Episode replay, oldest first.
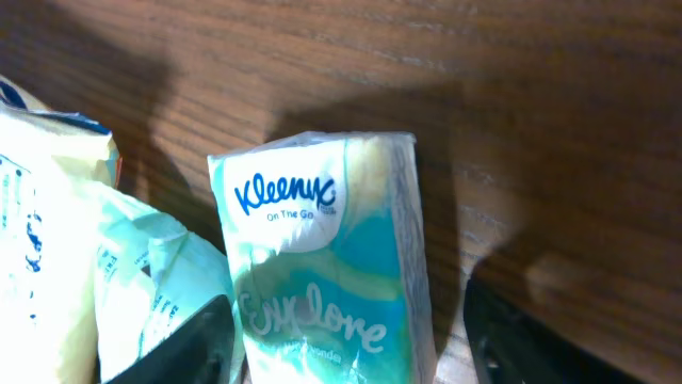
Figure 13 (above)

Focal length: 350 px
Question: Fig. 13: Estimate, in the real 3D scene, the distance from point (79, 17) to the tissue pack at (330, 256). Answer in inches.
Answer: ~5.9 inches

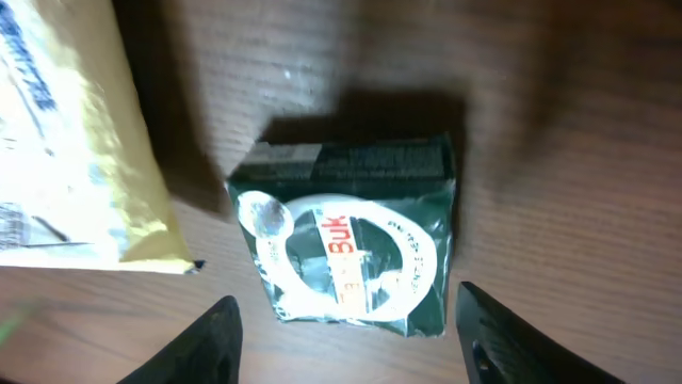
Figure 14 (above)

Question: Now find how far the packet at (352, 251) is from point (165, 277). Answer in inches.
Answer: ~4.9 inches

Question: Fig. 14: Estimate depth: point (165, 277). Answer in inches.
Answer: ~6.9 inches

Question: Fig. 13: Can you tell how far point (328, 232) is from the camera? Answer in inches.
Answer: ~3.0 inches

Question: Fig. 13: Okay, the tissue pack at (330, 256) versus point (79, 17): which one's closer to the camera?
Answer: the tissue pack at (330, 256)

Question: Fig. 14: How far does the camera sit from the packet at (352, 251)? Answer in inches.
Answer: ~3.7 inches

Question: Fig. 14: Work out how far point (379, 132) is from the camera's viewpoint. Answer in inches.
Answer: ~4.1 inches

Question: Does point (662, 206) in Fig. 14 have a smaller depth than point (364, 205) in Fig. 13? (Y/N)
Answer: N

